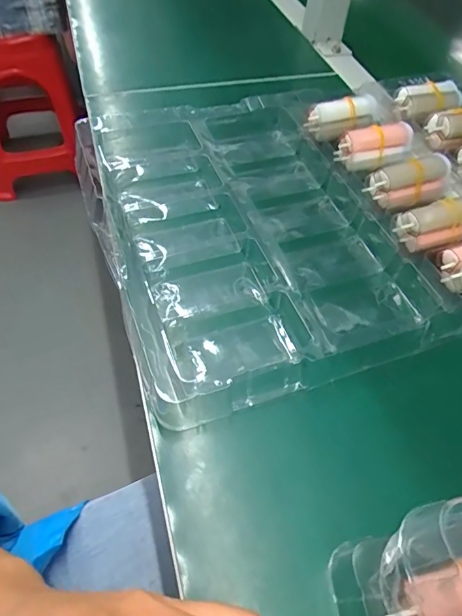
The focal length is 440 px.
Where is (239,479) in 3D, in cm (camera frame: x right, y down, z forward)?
(0.5, 9.4, 24.0)

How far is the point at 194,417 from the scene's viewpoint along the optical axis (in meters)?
0.26

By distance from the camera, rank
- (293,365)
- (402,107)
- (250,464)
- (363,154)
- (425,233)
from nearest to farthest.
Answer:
(250,464)
(293,365)
(425,233)
(363,154)
(402,107)

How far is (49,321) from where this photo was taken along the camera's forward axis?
100.8 centimetres

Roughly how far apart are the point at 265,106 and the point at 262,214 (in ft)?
0.43

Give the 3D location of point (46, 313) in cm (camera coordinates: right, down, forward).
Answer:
(-42.4, 1.3, 101.0)

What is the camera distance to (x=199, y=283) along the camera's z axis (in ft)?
1.06

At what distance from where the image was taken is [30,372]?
39.06 inches

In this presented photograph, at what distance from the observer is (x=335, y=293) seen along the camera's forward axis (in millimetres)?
319

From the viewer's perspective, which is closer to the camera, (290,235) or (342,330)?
(342,330)

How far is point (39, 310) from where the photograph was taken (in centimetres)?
100.8

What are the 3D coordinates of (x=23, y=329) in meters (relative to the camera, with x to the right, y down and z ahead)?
(-0.463, 0.047, 0.985)

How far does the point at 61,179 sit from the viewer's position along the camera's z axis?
1012 mm

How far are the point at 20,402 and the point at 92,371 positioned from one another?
0.580 feet

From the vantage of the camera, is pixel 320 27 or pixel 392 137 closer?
pixel 392 137

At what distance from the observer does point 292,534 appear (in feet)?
0.74

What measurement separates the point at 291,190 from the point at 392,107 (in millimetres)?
170

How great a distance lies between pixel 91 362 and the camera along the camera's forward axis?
101.8 cm

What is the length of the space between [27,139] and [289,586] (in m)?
1.07

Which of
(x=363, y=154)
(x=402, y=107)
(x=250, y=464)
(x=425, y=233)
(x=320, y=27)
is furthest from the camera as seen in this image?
(x=320, y=27)

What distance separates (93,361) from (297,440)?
33.30 inches

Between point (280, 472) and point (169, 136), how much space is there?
0.30 m

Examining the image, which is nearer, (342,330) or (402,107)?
(342,330)
